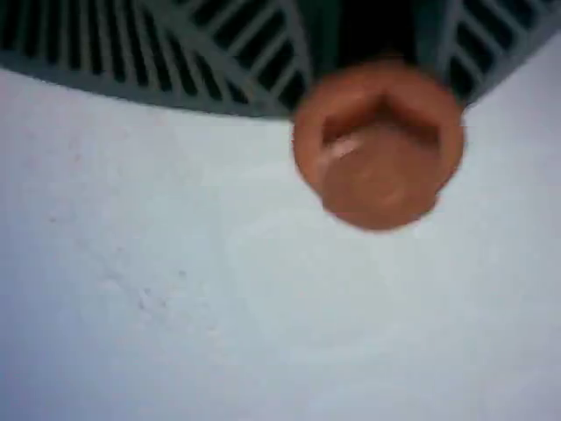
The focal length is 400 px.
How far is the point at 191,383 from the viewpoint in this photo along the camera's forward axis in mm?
190

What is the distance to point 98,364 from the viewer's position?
179mm

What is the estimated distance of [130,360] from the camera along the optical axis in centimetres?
18.4

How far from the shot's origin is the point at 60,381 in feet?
0.566

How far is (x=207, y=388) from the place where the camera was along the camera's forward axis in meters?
0.192

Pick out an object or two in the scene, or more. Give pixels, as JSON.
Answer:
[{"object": "orange bolt", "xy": [378, 149]}]

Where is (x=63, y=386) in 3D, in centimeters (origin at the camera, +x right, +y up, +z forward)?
(-8.9, -7.8, 17.2)

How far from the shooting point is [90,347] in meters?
0.181

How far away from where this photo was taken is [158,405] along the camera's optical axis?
182 millimetres

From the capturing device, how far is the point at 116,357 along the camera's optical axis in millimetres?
183
